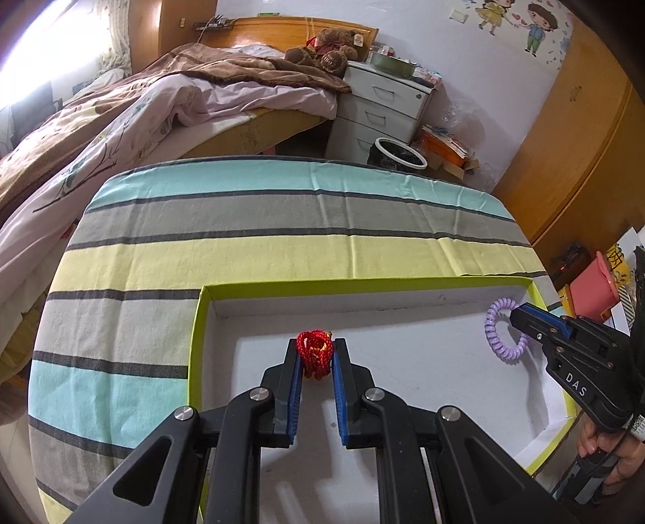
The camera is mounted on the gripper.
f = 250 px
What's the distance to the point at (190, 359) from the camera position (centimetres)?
9.3 cm
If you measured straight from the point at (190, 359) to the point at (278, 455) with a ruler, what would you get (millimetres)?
66 mm
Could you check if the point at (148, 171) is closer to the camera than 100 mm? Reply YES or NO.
NO
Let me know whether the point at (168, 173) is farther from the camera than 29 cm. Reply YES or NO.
NO
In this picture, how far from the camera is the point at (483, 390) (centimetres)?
14.1 cm
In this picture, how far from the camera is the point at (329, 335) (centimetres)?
12.0 cm
